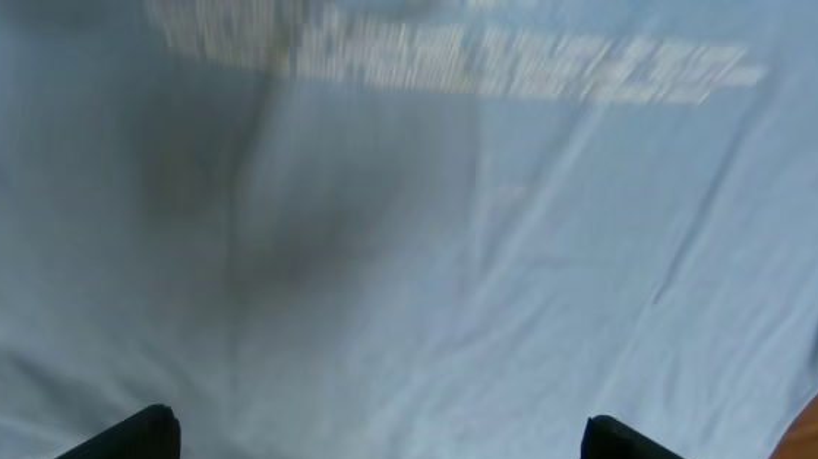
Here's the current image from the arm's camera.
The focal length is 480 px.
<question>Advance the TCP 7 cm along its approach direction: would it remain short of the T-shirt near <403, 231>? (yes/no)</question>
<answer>yes</answer>
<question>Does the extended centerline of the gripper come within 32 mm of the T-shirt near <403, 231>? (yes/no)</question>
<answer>yes</answer>
